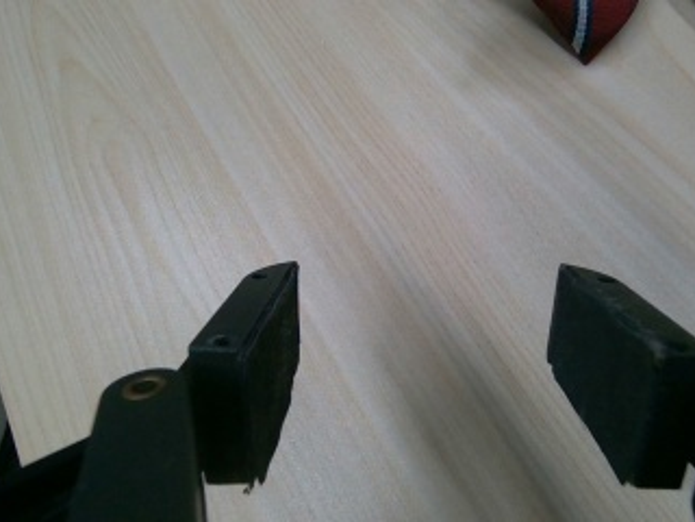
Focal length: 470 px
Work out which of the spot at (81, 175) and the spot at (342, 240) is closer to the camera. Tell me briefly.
The spot at (342, 240).
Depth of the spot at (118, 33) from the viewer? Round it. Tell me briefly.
I'd say 21 cm.
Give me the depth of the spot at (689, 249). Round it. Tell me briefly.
Roughly 13 cm from the viewpoint.
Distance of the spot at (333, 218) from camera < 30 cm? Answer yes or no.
Yes
